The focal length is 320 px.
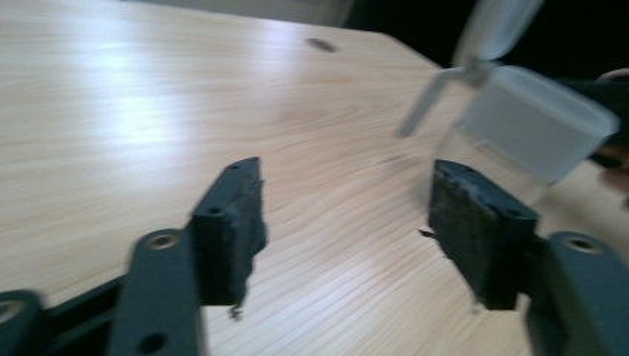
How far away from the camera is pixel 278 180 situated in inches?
8.27

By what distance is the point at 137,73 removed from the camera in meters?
0.251

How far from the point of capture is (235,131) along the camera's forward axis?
23.5 cm

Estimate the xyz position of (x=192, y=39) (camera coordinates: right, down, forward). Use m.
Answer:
(-0.124, -0.142, 0.328)

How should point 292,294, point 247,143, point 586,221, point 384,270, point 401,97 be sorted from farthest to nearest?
1. point 401,97
2. point 586,221
3. point 247,143
4. point 384,270
5. point 292,294

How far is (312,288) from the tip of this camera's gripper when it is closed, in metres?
0.063

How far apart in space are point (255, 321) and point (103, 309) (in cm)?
8.0

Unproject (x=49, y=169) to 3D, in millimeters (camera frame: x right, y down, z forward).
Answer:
(-136, -4, 164)

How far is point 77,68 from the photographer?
0.230 m

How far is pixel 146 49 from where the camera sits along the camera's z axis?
0.927 feet

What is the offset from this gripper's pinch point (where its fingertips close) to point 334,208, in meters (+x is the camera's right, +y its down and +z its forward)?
(0.003, 0.013, 0.093)

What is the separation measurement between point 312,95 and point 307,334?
236mm

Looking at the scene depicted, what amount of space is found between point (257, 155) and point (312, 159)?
41mm

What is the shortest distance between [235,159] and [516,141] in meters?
0.168

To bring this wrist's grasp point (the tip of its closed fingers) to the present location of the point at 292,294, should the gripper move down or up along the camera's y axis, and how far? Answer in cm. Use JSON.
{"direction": "down", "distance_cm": 4.8}

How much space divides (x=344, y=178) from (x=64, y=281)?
0.167m

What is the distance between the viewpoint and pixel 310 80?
346 millimetres

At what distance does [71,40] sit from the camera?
0.833 feet

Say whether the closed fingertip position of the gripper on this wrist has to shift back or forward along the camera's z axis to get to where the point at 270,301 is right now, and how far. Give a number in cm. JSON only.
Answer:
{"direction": "forward", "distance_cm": 3.0}

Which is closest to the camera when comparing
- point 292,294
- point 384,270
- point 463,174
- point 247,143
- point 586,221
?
point 463,174

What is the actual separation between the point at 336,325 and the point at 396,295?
0.041 metres

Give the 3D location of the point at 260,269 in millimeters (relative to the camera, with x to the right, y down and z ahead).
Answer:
(-25, 44, 155)

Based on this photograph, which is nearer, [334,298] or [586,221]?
[334,298]

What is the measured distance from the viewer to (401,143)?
11.82 inches

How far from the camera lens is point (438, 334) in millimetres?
155

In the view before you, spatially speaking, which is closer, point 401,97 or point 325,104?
point 325,104

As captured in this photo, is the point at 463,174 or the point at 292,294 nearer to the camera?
the point at 463,174
